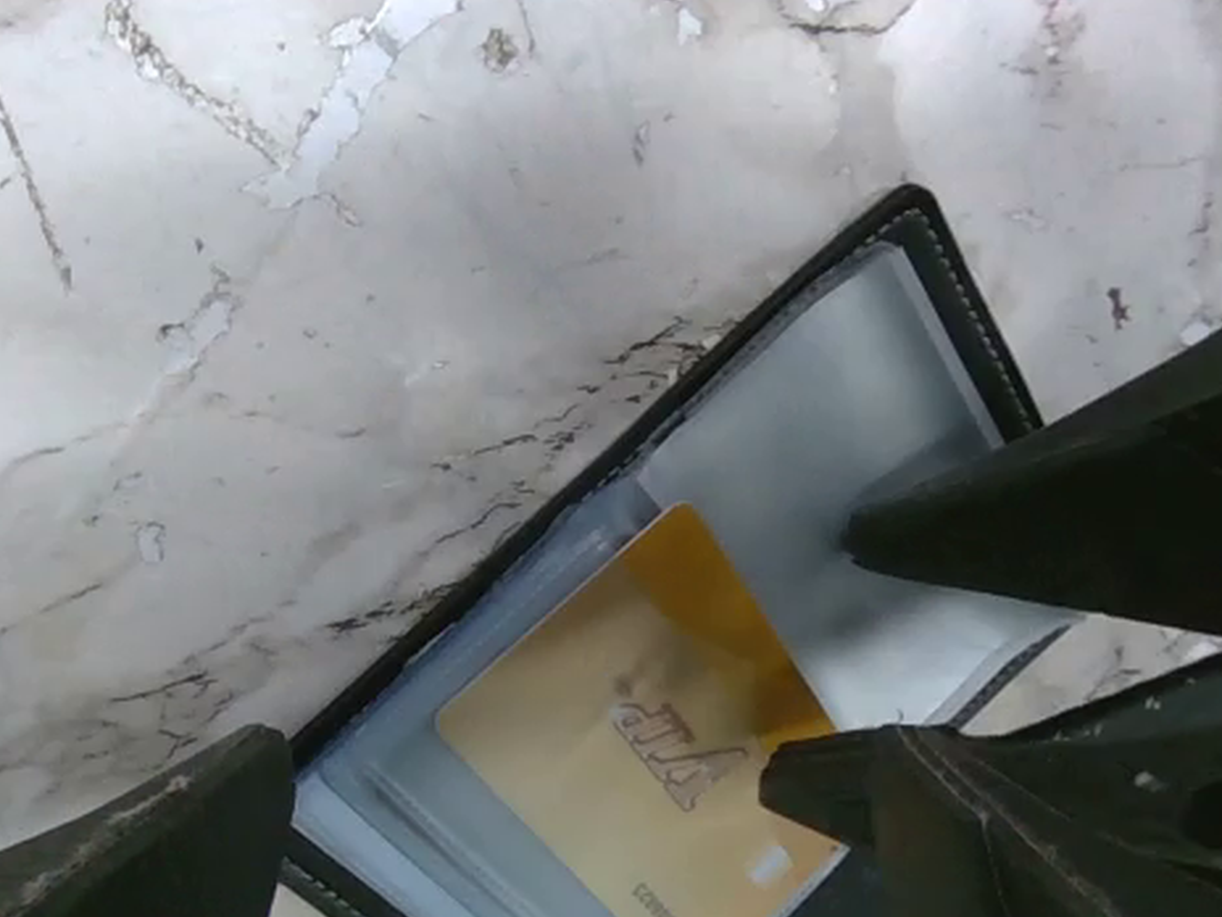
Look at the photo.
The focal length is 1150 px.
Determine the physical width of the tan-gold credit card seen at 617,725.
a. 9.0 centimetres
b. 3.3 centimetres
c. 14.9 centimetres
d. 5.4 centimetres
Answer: d.
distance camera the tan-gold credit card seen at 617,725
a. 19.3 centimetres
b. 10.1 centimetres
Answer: a.
